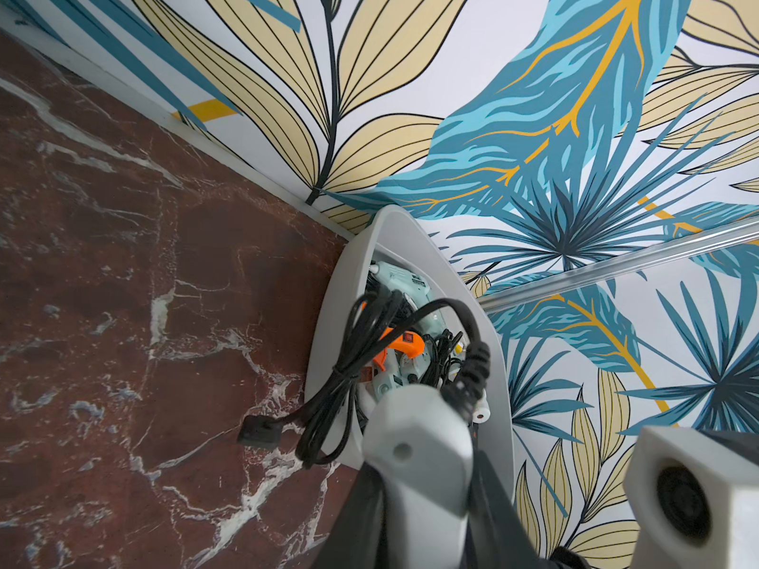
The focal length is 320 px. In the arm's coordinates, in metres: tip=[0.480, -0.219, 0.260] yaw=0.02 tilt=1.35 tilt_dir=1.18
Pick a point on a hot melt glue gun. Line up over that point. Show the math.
Hot melt glue gun: at (417, 439)
Spot straight below the gripper: (73, 499)
Error right in the picture ≈ -0.023 m, ignoring height (the point only appears right of the landing spot because of the viewpoint)
Error up in the picture ≈ 0.000 m
Picture right, in the arm's axes = (cos(yaw), sin(yaw)) = (cos(0.02), sin(0.02)) = (1.000, 0.020)
Picture up, in the arm's axes = (-sin(yaw), cos(yaw)) = (-0.020, 1.000)
Move = error right × picture right + error up × picture up = -0.023 × (1.000, 0.020) + 0.000 × (-0.020, 1.000) = (-0.023, 0.000) m
Target = tip + move = (0.480, -0.219) + (-0.023, 0.000) = (0.457, -0.219) m
Length of the move = √((-0.023)² + 0.000²) = 0.023 m
Lined up to begin with (within 0.02 m)? 0.023 ≥ 0.02, so no
